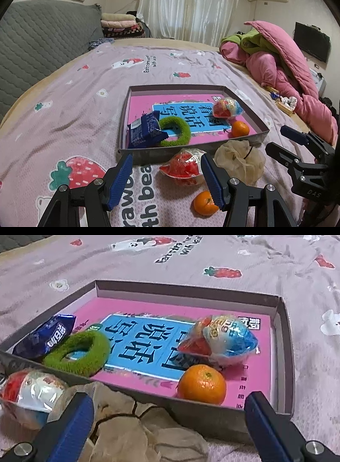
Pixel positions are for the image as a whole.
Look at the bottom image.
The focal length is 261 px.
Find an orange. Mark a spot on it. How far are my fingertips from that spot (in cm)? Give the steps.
Where the fingertips would meet: at (172, 399), depth ≈ 12.9 cm
Orange: at (201, 383), depth ≈ 19.3 cm
Forward = object depth − fingertip depth = 19.3 − 12.9 = 6.4 cm
Right of the fingertips ≈ 2.2 cm
Down from the fingertips ≈ 0.6 cm
Distance = √(forward² + right² + down²) = √(6.4² + 2.2² + 0.6²) = 6.8 cm
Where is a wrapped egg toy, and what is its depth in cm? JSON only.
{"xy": [222, 343], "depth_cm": 23.3}
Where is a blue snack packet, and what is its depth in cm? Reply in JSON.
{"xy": [46, 335], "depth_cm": 25.4}
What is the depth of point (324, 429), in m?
0.183
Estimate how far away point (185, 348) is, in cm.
25.5
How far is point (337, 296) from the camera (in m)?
0.401
